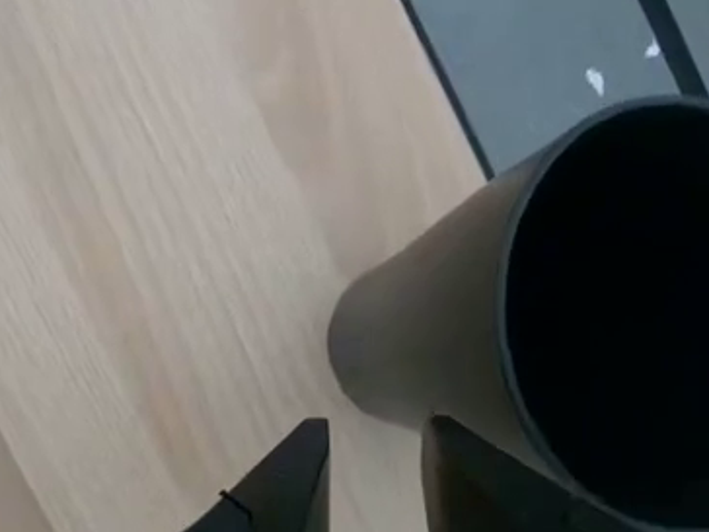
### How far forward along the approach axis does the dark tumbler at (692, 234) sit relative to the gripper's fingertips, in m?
0.034m.

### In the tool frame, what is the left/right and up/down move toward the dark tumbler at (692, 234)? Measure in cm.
6.9cm to the right, then 2.9cm up.

